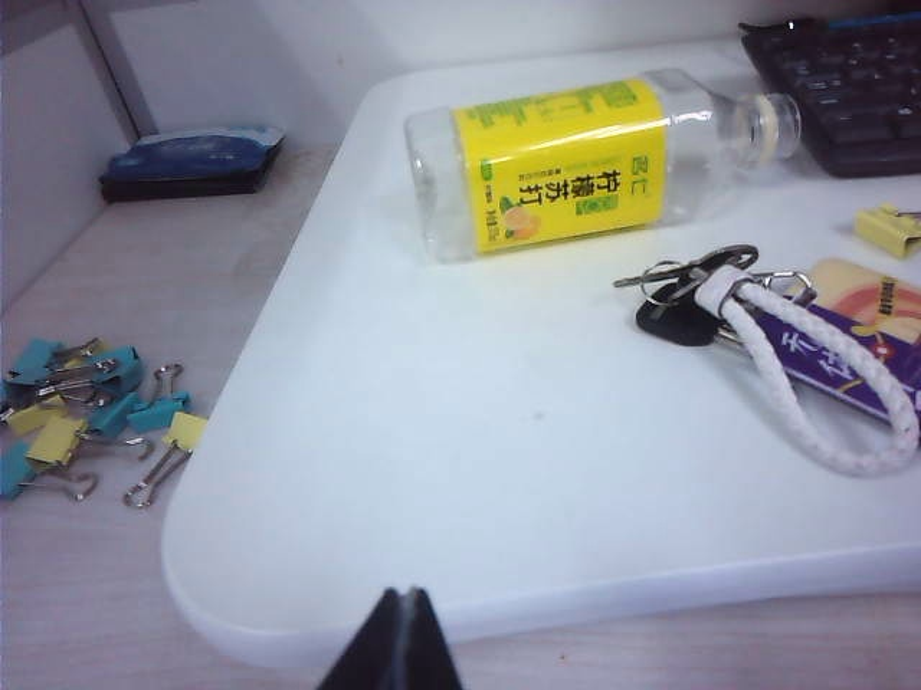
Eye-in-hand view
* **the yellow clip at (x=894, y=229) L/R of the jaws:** Right.
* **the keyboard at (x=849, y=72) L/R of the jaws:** Right.
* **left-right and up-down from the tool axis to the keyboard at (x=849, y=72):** 206 mm right; 38 mm up.
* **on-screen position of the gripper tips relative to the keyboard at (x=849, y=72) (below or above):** Below.
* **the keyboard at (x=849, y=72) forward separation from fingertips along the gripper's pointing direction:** 312 mm.
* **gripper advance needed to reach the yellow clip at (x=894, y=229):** 189 mm.
